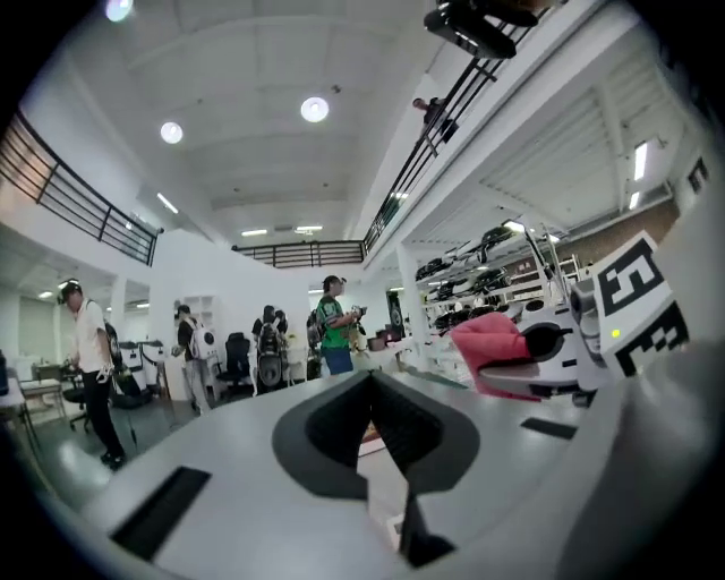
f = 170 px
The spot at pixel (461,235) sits 3.62m from the camera.
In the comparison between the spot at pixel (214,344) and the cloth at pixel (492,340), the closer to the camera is the cloth at pixel (492,340).
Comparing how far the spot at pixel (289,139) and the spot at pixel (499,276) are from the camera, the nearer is the spot at pixel (499,276).
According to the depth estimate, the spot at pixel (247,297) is 3.00m from the camera.
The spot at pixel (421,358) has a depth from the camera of 2.64m.
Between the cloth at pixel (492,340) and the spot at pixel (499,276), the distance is 1.99m.
